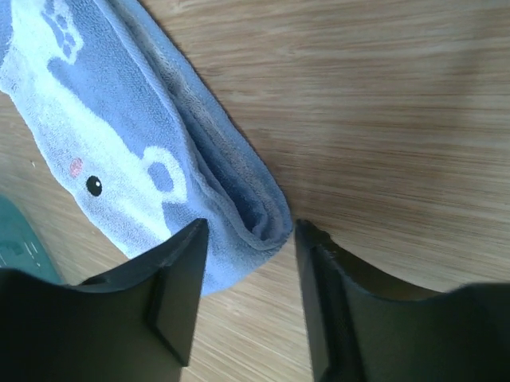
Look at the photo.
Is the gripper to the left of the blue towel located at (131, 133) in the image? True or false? False
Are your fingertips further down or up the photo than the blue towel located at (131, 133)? Down
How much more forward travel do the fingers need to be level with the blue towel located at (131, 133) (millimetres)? About 52 millimetres
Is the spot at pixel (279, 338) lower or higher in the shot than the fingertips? Lower
